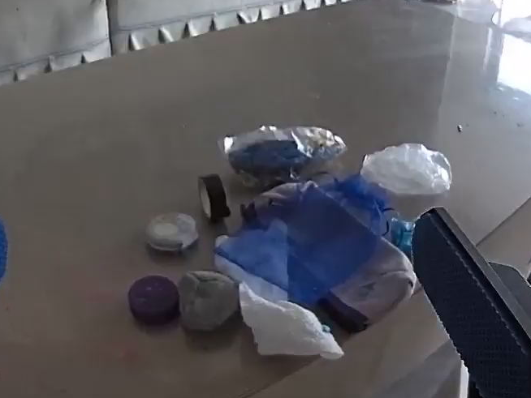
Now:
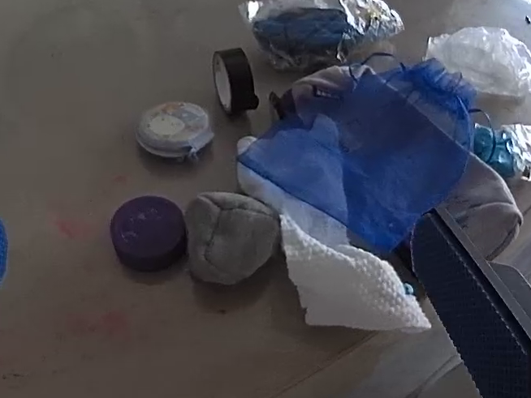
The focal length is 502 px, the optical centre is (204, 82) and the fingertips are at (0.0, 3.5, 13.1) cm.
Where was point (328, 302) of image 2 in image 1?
[271, 338]
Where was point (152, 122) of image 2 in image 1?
[155, 227]
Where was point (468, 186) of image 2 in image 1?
[378, 262]
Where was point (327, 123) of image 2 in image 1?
[279, 225]
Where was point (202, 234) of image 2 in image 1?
[188, 297]
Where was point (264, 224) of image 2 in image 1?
[229, 289]
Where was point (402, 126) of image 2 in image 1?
[334, 223]
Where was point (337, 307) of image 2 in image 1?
[277, 341]
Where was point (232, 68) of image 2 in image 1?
[211, 189]
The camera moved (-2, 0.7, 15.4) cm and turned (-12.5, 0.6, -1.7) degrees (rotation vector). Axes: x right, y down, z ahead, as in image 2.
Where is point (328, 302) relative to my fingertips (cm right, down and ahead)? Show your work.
Match in image 1: (271, 338)
Lens distortion: too large to triangulate
Depth by eye: about 23.3 cm
Right of the camera: about 6.3 cm
Down from the camera: about 11.3 cm
Offset = (right, down, depth) - fingertips = (6.3, 11.3, 23.3) - (0.0, 3.5, 13.1) = (6.3, 7.8, 10.2) cm
Between the fingers? no
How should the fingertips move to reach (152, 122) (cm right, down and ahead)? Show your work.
Match in image 1: (155, 227)
Lens distortion: too large to triangulate
Depth by eye: about 35.4 cm
Right of the camera = (x - centre x) * depth / focal length = (152 - 204) * 35.4 / 502 = -3.7 cm
Down from the camera = (y - centre y) * depth / focal length = (122 - 82) * 35.4 / 502 = 2.8 cm
Offset = (right, down, depth) - fingertips = (-3.7, 2.8, 35.4) - (0.0, 3.5, 13.1) = (-3.7, -0.7, 22.3) cm
Between the fingers? no
